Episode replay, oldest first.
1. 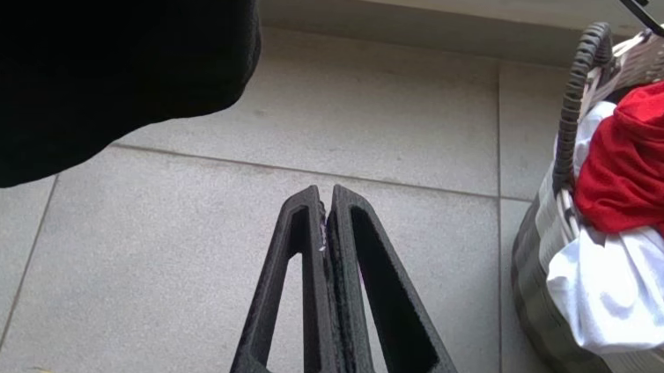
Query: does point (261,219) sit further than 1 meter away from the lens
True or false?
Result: False
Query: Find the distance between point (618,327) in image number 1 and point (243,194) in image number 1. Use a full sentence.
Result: The estimated distance from point (243,194) in image number 1 to point (618,327) in image number 1 is 0.501 meters.
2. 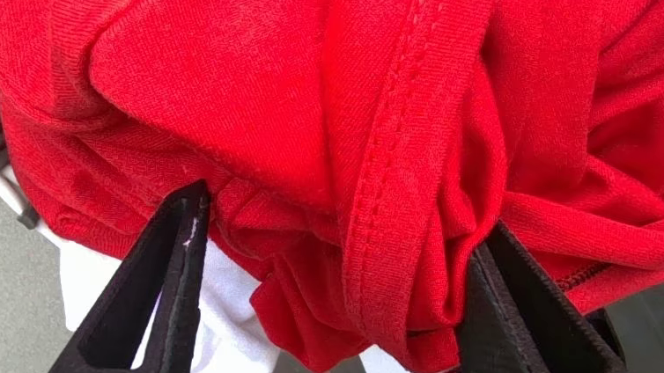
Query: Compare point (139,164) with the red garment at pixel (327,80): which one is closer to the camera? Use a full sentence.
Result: Of point (139,164) and the red garment at pixel (327,80), the lower depth value goes to the red garment at pixel (327,80).
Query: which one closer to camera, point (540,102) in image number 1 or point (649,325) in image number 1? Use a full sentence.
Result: In the depth comparison of point (540,102) in image number 1 and point (649,325) in image number 1, the closer one is point (649,325) in image number 1.
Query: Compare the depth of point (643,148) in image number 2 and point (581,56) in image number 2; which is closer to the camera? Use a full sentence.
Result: Between point (581,56) in image number 2 and point (643,148) in image number 2, the nearer to the camera turns out to be point (581,56) in image number 2.
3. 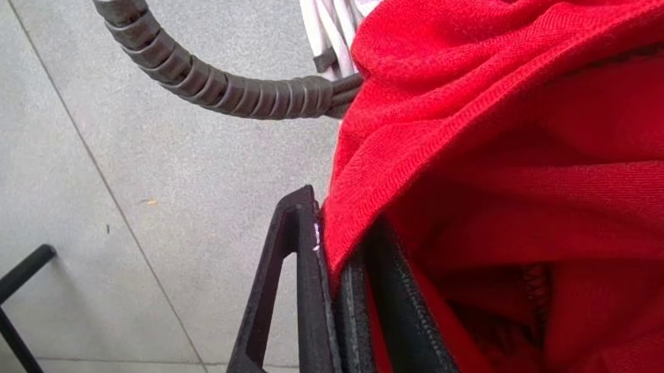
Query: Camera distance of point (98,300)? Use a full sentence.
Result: Judging by eye, point (98,300) is 0.906 meters from the camera.
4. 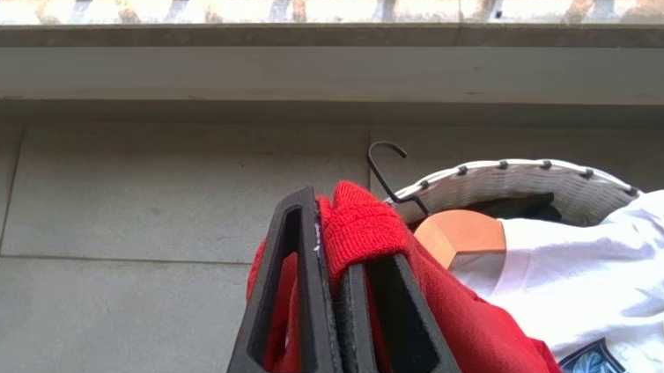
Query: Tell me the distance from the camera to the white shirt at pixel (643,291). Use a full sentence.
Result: In this image, the depth of the white shirt at pixel (643,291) is roughly 0.512 meters.
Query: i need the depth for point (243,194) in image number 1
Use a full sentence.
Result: The scene depth at point (243,194) in image number 1 is 0.771 meters.
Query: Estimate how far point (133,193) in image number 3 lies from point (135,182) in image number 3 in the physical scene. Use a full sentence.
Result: Point (135,182) in image number 3 and point (133,193) in image number 3 are 0.020 meters apart.
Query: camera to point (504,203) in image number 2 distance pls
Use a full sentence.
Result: Judging by eye, point (504,203) in image number 2 is 0.105 meters from the camera.
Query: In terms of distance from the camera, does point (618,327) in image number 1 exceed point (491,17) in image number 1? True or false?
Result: False
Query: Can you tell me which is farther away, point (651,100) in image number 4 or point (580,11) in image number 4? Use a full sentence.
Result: Between point (651,100) in image number 4 and point (580,11) in image number 4, the one lying at greater depth is point (651,100) in image number 4.
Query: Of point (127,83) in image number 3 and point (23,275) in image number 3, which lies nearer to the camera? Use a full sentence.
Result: Looking at point (127,83) in image number 3 and point (23,275) in image number 3, the camera sits closer to point (127,83) in image number 3.
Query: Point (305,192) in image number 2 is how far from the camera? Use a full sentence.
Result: Relative to the camera, point (305,192) in image number 2 sits at a depth of 0.088 meters.
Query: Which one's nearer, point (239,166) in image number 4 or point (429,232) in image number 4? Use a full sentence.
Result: Looking at point (239,166) in image number 4 and point (429,232) in image number 4, what sits nearer the lens is point (429,232) in image number 4.
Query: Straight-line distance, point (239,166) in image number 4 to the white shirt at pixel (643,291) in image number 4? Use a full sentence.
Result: As the crow flies, point (239,166) in image number 4 to the white shirt at pixel (643,291) in image number 4 is 0.615 meters.
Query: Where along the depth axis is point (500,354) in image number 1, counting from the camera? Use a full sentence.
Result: Looking through the camera, point (500,354) in image number 1 is about 0.710 meters away.
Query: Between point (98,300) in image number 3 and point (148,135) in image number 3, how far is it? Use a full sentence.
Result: A straight line from point (148,135) in image number 3 to point (98,300) in image number 3 would be 0.362 meters long.
